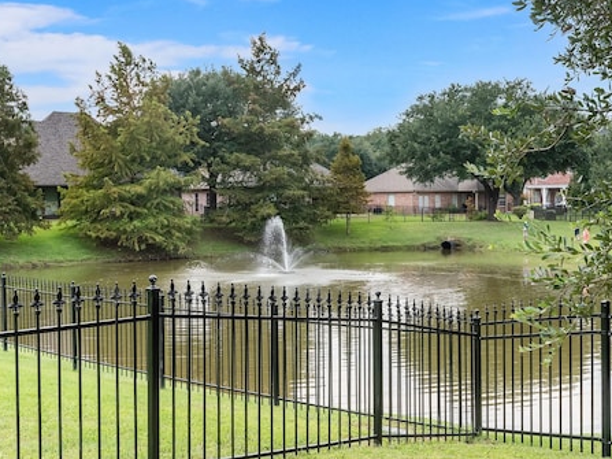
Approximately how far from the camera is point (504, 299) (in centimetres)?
1743

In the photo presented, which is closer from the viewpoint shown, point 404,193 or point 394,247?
point 394,247

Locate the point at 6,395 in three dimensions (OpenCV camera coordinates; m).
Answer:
(-2.88, 1.59, 6.58)

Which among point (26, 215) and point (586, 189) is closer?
point (586, 189)

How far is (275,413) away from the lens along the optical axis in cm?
700

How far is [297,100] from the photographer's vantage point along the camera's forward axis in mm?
34424

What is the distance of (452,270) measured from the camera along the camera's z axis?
2470 cm

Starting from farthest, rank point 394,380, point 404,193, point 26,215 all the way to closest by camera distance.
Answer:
point 404,193, point 26,215, point 394,380

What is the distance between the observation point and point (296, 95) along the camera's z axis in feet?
113

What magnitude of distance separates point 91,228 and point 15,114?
5443 millimetres

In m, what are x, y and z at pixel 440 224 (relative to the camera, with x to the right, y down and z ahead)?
(7.92, -0.33, 38.81)

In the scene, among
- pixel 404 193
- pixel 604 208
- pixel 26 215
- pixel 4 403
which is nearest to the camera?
pixel 604 208

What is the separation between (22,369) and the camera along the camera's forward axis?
7960mm

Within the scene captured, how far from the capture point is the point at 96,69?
29.2 m

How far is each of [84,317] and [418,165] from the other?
32.2 meters

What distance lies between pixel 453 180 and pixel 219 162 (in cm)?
2673

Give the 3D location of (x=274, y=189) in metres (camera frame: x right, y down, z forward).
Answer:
(-1.54, -1.96, 32.71)

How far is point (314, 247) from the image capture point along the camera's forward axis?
33.5 meters

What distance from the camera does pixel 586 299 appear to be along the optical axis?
239 centimetres

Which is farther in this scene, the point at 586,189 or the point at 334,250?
the point at 334,250

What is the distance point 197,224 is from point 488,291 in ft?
52.3

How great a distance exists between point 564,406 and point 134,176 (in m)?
24.6

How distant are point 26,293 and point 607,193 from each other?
46.9 ft
